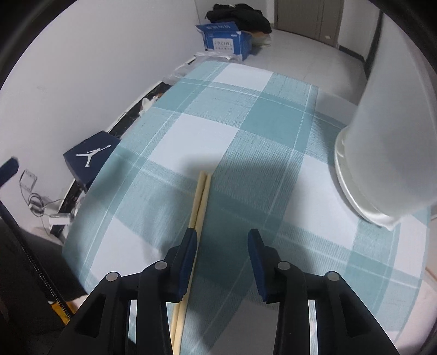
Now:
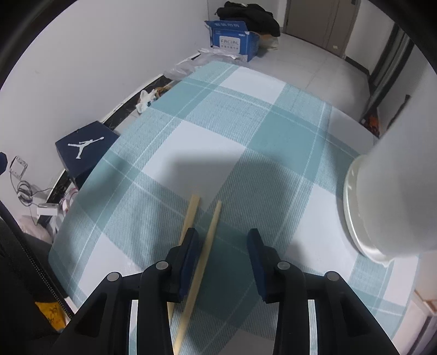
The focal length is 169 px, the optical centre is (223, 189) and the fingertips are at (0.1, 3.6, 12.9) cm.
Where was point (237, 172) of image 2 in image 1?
[232, 150]
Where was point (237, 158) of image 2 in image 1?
[231, 138]
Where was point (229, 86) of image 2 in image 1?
[221, 81]
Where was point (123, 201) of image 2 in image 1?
[132, 186]
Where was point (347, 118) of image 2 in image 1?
[334, 96]
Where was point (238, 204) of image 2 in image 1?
[234, 177]
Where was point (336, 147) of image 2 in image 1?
[324, 122]
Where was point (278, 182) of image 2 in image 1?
[271, 155]
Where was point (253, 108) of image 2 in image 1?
[244, 97]
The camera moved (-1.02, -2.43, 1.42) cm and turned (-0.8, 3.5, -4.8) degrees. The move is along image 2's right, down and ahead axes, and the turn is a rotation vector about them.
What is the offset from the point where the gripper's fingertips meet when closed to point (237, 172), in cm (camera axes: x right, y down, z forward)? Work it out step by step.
In image 1: (232, 150)
Lens distortion: small
With the camera's turn undone = (232, 150) rotated by (0.8, -3.5, 4.8) degrees = (225, 148)
Parallax in y = 148 - 172 = -24 px
Pixels from centre = 148 - 189 = -41 px
Depth = (focal length * move down - pixels from centre * move ahead) / parallax = (169 * (-2.43) - (-41) * 1.42) / (-24) = (-410.67 - (-58.22)) / (-24) = -352.45 / (-24) = 14.7 cm
Right of the camera = (x - centre x) * depth / focal length = (237 - 223) * 14.7 / 169 = 1.2 cm
Down from the camera = (y - centre y) * depth / focal length = (172 - 189) * 14.7 / 169 = -1.5 cm
Offset = (right, down, depth) - fingertips = (1.2, -1.5, 14.7) - (0.1, 3.6, 12.9) = (1.1, -5.1, 1.8) cm
Between the fingers? no
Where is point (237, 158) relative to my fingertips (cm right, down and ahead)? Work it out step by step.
In image 1: (231, 138)
Lens distortion: small
With the camera's turn undone = (231, 138) rotated by (0.8, -3.5, 4.8) degrees = (225, 136)
Parallax in y = 136 - 158 = -22 px
Pixels from centre = 136 - 189 = -53 px
Depth = (focal length * move down - pixels from centre * move ahead) / parallax = (169 * (-2.43) - (-53) * 1.42) / (-22) = (-410.67 - (-75.26)) / (-22) = -335.41 / (-22) = 15.2 cm
Right of the camera = (x - centre x) * depth / focal length = (237 - 223) * 15.2 / 169 = 1.3 cm
Down from the camera = (y - centre y) * depth / focal length = (158 - 189) * 15.2 / 169 = -2.8 cm
Offset = (right, down, depth) - fingertips = (1.3, -2.8, 15.2) - (0.1, 3.6, 12.9) = (1.2, -6.4, 2.3) cm
Between the fingers? no
